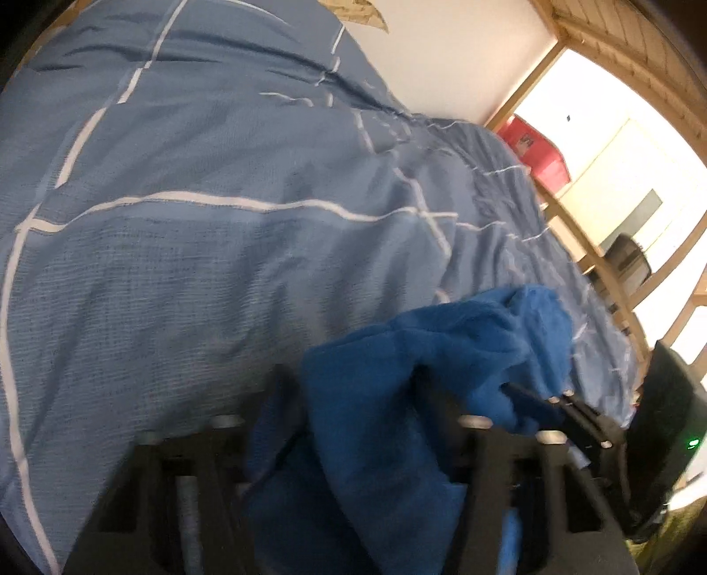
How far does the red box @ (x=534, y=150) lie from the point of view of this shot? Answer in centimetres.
about 99.6 cm
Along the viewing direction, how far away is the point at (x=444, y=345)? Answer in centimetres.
about 10.5 cm
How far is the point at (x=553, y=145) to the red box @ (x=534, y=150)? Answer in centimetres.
about 11.5 cm
